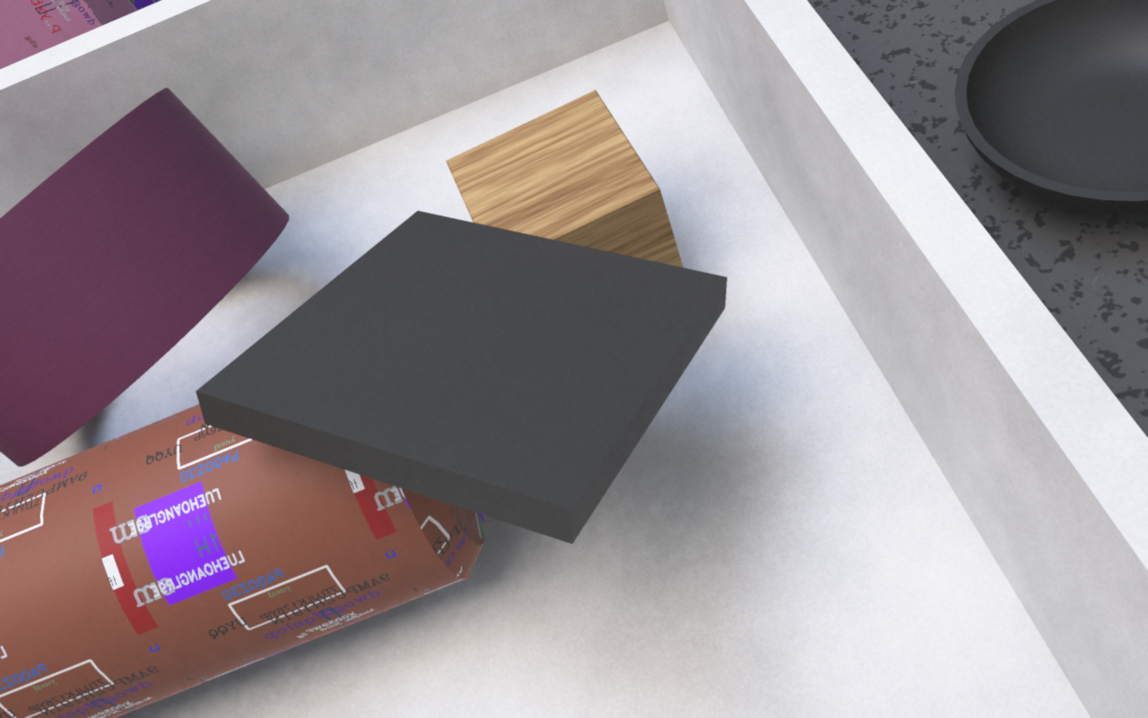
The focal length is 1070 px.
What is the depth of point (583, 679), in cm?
24.6
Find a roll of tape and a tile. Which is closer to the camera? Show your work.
Roll of tape: pixel (118, 267), depth: about 26.1 cm
Tile: pixel (475, 368), depth: about 21.6 cm
Comparison: 21.6 < 26.1
Closer to the camera: tile
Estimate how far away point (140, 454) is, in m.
0.239
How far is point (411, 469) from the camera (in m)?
0.196
